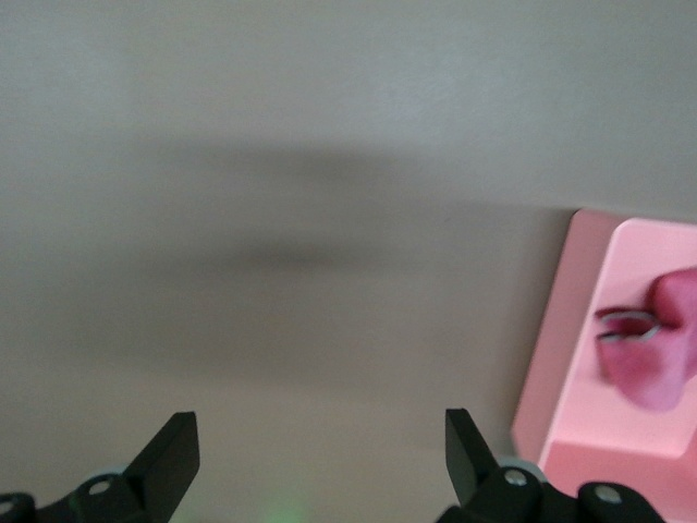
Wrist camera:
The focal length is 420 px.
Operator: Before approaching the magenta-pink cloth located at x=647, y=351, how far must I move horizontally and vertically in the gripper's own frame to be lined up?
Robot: It's 31.1 cm to the right and 5.8 cm down.
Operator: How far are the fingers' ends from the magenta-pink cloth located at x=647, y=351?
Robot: It's 40.2 cm.
